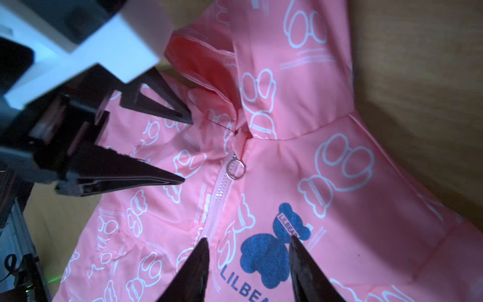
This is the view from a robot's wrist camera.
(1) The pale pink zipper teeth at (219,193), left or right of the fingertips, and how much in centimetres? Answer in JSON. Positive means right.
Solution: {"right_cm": -2.6}
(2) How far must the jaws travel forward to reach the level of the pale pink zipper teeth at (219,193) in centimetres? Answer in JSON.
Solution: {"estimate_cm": 8.0}
